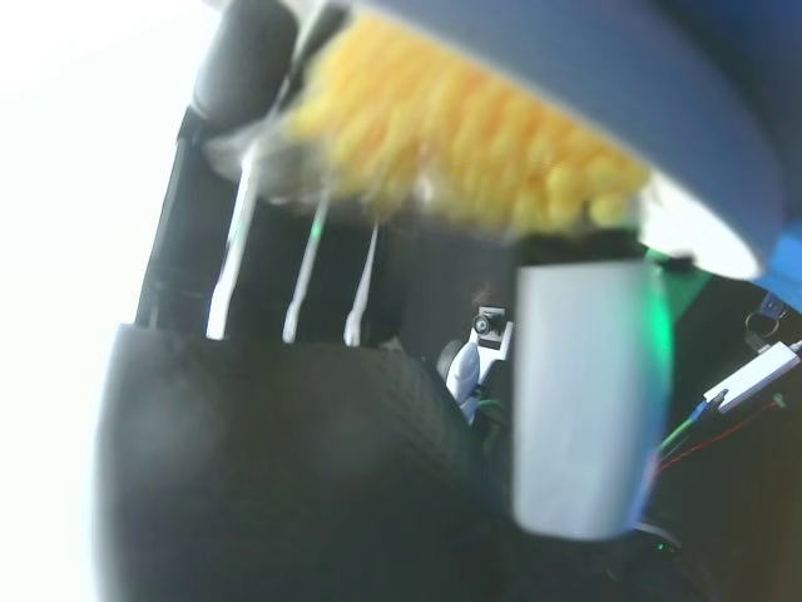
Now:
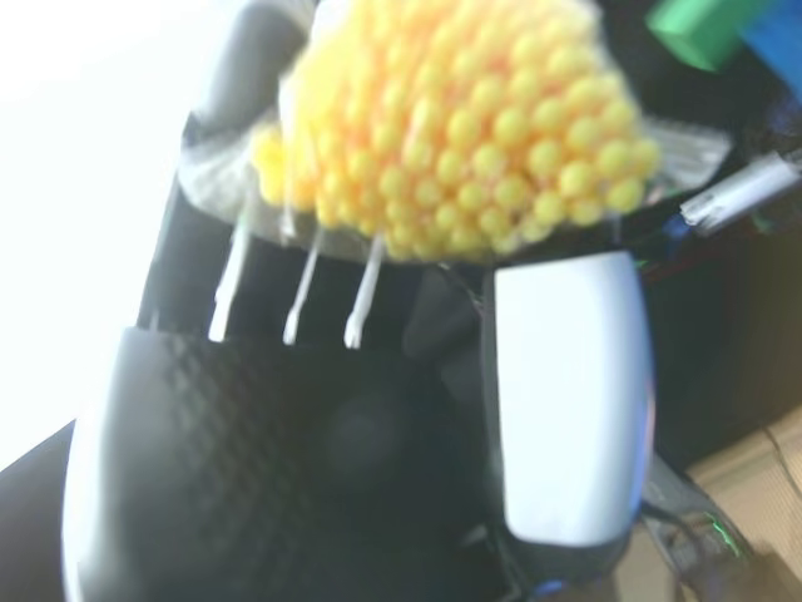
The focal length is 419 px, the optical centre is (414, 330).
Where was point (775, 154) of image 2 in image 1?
[784, 345]
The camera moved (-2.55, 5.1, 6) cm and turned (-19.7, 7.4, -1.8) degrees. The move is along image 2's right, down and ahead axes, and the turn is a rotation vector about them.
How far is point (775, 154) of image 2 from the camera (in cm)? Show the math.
Match in image 1: (784, 345)
Lens distortion: too large to triangulate
Depth by eye ≈ 42.4 cm
